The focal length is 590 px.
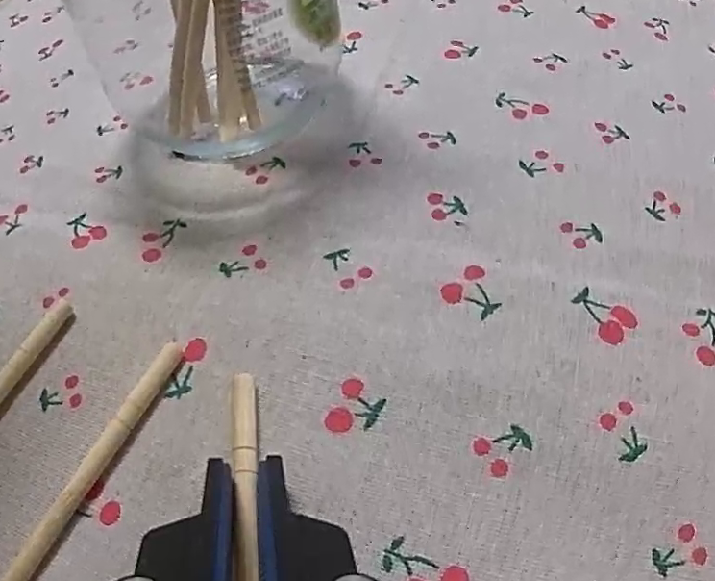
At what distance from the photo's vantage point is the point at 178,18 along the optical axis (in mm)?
147

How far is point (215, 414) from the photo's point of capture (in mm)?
138

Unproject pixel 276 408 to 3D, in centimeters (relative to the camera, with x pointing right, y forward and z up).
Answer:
(-1.9, 13.8, -2.8)

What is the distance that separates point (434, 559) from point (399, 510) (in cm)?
1.3

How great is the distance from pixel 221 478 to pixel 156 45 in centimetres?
12.1

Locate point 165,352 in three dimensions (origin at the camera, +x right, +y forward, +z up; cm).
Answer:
(-4.9, 14.6, -1.6)

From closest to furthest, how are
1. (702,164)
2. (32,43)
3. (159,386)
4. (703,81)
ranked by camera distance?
(159,386) < (702,164) < (703,81) < (32,43)

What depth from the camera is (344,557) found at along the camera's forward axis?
0.292 ft

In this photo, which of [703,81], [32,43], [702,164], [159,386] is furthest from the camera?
[32,43]

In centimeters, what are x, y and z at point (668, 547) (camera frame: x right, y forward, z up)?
(7.1, 10.8, -5.3)

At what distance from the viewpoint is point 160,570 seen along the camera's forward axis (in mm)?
81

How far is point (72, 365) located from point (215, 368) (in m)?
0.04

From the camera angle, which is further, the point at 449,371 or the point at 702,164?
the point at 702,164

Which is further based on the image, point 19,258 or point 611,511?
point 19,258

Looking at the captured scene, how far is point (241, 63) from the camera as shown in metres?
0.16

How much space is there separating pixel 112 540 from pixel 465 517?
80mm

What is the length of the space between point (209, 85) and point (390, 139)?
0.06m

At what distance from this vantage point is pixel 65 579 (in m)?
0.11

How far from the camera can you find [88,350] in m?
0.15

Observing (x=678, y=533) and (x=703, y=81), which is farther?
(x=703, y=81)

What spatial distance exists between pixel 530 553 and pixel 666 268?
3.46 inches

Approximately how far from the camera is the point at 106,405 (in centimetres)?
14.1

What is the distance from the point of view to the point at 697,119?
0.610ft
